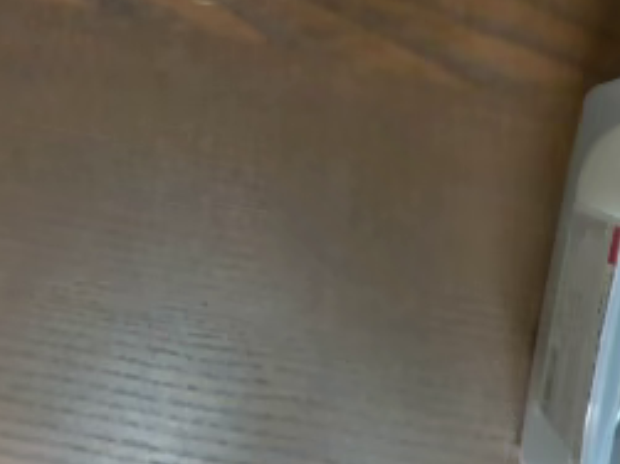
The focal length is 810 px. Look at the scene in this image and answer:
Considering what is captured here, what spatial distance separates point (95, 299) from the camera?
31.1 cm

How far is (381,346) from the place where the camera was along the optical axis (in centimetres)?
31.7

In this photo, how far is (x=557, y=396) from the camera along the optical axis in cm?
28.1

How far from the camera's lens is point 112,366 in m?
0.315

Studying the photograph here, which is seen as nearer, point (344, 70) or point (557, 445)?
point (557, 445)

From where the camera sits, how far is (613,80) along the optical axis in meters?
0.305

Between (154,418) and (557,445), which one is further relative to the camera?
(154,418)

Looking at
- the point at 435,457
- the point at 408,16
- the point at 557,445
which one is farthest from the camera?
the point at 435,457

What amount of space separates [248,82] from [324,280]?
0.079 m

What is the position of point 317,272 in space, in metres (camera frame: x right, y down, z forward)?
(0.004, 0.016, 0.312)

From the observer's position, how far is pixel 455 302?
316mm

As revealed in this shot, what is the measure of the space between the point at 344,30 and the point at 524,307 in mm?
129

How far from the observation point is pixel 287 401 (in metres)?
0.319

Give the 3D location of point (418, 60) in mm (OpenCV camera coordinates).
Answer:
(42, -65, 302)

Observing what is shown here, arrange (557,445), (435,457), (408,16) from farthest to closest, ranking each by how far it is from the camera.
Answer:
(435,457)
(408,16)
(557,445)

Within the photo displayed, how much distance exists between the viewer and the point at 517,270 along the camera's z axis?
31.5 centimetres

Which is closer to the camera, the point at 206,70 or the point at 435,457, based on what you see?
the point at 206,70

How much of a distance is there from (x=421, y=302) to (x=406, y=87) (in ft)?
0.275

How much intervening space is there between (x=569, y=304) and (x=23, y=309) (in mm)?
199

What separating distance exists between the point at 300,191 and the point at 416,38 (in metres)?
0.072

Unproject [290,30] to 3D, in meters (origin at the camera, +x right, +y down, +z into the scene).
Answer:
(-0.006, -0.073, 0.300)

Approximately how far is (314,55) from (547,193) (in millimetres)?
105

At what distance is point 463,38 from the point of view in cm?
30.2
